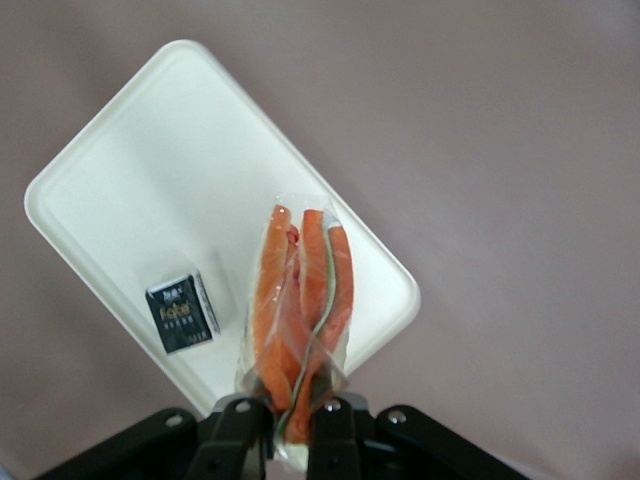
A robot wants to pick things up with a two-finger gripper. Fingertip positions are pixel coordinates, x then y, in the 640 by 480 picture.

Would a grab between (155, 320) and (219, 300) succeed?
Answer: Yes

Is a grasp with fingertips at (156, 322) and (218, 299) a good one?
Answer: Yes

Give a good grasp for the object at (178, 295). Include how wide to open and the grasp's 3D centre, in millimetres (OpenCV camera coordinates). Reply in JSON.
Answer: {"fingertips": [[201, 266], [208, 345]], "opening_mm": 86, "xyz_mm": [-128, 71, 414]}

